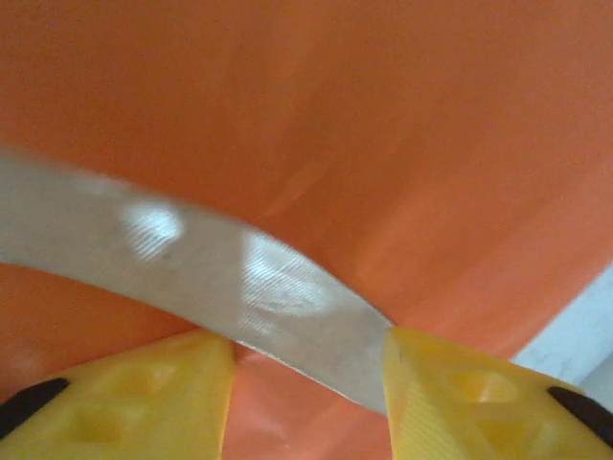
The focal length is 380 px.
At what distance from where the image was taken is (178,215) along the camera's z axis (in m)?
0.073

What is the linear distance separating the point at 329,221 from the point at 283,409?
0.217 feet

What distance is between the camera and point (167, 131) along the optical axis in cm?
6.5

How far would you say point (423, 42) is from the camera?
7.9 centimetres

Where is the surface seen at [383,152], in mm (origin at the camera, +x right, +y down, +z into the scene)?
(19, -18, 89)

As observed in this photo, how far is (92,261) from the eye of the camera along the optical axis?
7.0cm

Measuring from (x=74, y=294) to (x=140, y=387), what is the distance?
22 mm

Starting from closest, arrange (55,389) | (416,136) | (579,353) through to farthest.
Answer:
1. (55,389)
2. (416,136)
3. (579,353)

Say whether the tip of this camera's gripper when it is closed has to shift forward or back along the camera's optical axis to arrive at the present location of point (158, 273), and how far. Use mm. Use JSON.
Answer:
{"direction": "back", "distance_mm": 19}

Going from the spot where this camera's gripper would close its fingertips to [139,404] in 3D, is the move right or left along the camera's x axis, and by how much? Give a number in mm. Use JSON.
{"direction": "left", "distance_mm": 27}

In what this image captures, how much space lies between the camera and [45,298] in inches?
2.73

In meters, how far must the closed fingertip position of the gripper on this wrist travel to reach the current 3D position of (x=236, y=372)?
0.021

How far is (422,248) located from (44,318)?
0.309ft

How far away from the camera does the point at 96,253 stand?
69mm

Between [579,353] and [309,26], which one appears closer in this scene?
[309,26]

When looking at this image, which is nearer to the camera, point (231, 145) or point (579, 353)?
point (231, 145)

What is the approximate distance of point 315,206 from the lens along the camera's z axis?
0.286 feet

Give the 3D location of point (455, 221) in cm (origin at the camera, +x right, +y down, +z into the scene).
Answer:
(4.5, -0.2, 11.2)

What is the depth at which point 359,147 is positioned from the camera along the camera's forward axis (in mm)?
85

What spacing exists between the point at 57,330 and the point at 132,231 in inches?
1.00

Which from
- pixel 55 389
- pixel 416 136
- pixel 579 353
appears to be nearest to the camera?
pixel 55 389

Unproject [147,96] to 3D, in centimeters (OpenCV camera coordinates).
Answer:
(-2.6, -2.2, 6.1)

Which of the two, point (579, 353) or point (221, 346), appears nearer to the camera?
point (221, 346)

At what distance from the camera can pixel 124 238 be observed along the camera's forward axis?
70 millimetres

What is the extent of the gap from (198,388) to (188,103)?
0.050 m

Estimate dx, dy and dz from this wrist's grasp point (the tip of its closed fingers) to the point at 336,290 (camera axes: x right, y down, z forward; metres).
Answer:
(0.007, -0.013, 0.003)
